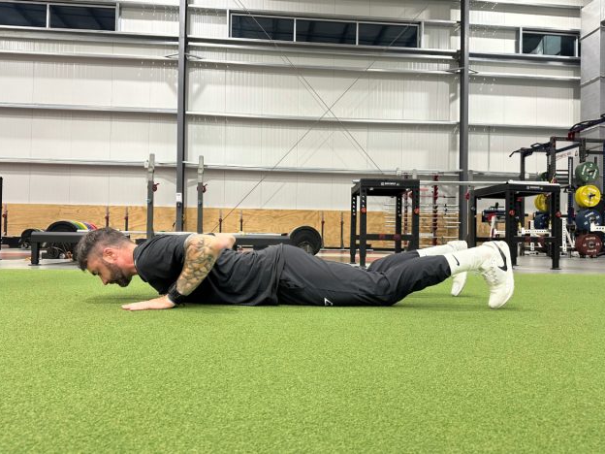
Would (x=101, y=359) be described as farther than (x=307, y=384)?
Yes

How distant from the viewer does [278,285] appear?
96.1 inches

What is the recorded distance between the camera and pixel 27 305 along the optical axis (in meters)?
2.65

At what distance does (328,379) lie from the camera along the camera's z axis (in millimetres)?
1271

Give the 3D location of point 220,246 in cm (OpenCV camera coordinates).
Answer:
(-38, 9, 217)

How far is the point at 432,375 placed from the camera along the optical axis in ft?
4.33

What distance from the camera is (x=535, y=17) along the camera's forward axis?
1125cm

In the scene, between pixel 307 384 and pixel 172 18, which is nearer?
pixel 307 384

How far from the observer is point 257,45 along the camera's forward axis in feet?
34.8

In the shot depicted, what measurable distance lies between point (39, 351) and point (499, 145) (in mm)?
11412

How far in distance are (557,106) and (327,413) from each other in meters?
12.4

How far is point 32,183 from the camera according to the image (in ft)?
33.4

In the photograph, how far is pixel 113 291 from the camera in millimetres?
3365

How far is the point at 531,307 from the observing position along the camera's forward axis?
9.02 feet

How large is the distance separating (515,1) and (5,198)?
41.3ft

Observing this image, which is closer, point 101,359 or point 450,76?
point 101,359

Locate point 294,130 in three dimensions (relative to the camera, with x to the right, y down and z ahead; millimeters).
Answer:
(-190, -2229, 10696)

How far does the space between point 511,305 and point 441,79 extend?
9.36 metres

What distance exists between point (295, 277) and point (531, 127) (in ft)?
35.1

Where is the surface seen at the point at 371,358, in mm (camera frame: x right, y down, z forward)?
(227, 429, 1512)

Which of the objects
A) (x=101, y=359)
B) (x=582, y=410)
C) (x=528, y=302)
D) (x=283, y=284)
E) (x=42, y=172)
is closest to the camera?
(x=582, y=410)

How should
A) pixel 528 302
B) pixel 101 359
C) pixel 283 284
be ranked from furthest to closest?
pixel 528 302 → pixel 283 284 → pixel 101 359

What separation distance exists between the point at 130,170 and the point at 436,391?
10204 millimetres
